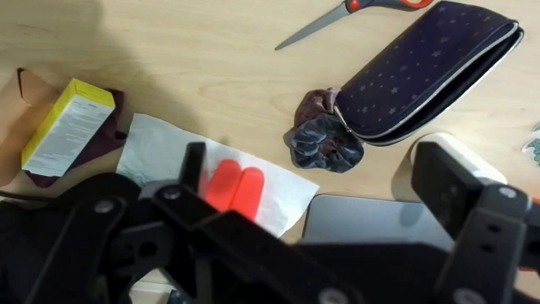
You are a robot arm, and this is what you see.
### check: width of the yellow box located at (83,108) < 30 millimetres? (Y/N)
N

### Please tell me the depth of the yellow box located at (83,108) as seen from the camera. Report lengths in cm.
The depth is 44.9 centimetres.

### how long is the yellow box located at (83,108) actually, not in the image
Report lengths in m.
Approximately 0.137 metres.

